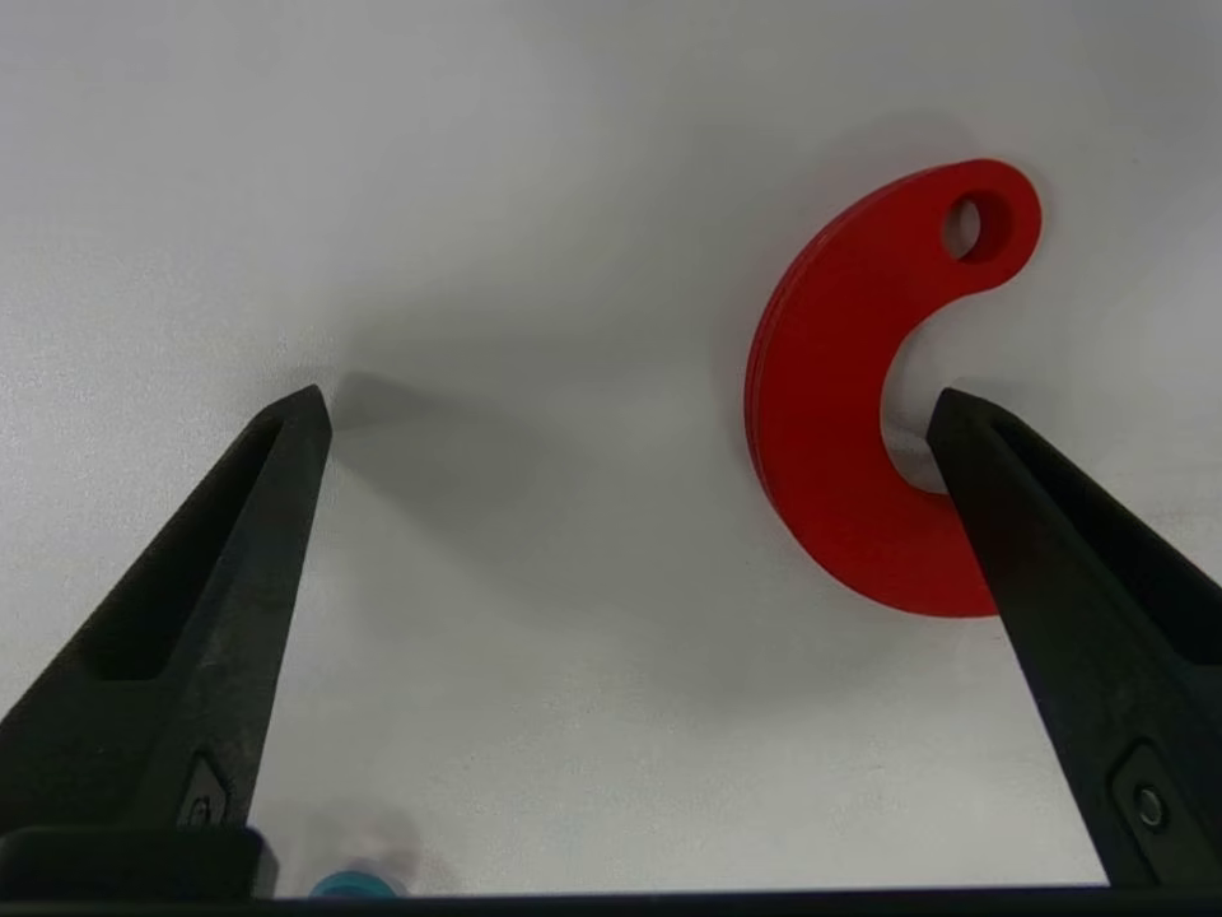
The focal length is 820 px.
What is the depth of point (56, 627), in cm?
13.8
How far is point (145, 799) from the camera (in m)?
0.067
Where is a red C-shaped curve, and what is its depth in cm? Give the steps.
Pixel: (873, 275)
Opposite edges: (859, 591), (908, 176)
Size in pixels = √((908 − 859)² + (591 − 176)²) = 418 px
Actual size ≈ 6.2 cm
Distance = focal length × actual size / size in pixels = 820 × 6.2 / 418 = 12.2 cm
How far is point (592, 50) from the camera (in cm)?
11.8
